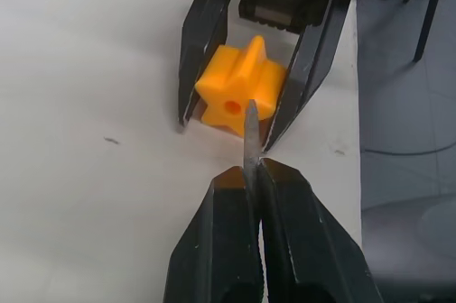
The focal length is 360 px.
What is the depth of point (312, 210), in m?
0.071
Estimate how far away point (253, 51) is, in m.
0.140
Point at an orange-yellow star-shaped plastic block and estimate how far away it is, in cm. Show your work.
Pixel: (238, 94)
Edge pixels: (216, 127), (265, 49)
Apparent size = √((265 - 216)² + (127 - 49)²) = 92 px
Actual size ≈ 3.8 cm
Depth = focal length · actual size / apparent size = 360 · 3.8 / 92 = 14.9 cm
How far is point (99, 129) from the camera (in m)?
0.145
